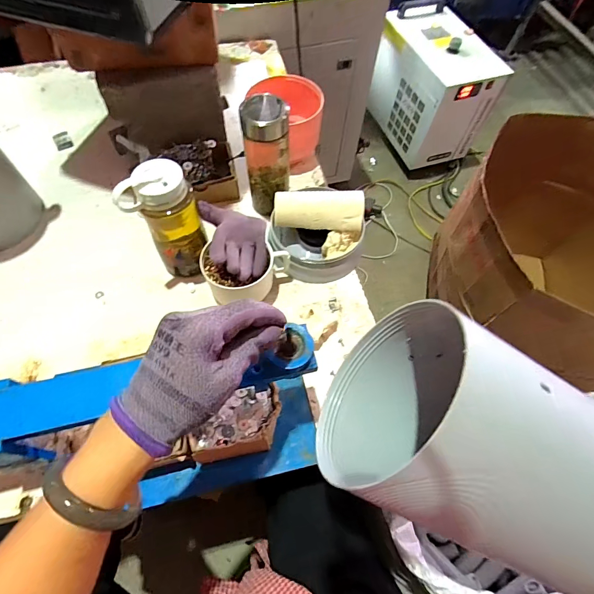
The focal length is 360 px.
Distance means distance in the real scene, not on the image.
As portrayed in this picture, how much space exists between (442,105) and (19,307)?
4.994 ft

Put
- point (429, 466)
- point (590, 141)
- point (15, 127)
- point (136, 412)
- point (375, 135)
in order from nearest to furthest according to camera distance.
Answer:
point (429, 466)
point (136, 412)
point (15, 127)
point (590, 141)
point (375, 135)

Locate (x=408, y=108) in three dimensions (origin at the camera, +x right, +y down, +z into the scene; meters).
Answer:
(0.467, -0.792, 1.535)

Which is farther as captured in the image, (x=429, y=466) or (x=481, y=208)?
(x=481, y=208)

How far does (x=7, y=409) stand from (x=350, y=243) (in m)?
0.495

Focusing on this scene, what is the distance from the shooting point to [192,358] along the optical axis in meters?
0.238

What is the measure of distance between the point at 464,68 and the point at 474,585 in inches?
62.48

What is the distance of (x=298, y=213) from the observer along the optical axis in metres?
0.583

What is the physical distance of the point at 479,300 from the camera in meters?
0.939

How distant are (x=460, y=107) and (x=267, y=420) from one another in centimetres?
149.4

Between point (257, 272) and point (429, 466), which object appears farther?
point (257, 272)

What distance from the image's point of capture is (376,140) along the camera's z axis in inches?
70.10

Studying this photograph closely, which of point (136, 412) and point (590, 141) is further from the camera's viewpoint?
point (590, 141)

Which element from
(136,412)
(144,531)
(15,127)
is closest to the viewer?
(136,412)

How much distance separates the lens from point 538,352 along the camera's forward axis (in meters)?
0.889

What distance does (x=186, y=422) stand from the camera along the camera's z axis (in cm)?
24.2

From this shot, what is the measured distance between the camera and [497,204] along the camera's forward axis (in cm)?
172.3

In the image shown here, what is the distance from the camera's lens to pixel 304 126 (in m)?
0.701

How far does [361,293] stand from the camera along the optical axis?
23.91 inches

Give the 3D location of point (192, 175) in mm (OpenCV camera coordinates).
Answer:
(-185, -213, 629)

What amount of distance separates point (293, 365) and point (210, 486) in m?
0.228

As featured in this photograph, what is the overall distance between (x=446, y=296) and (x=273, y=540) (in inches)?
32.11

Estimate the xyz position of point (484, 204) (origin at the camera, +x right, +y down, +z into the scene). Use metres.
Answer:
(0.452, -0.223, 0.883)
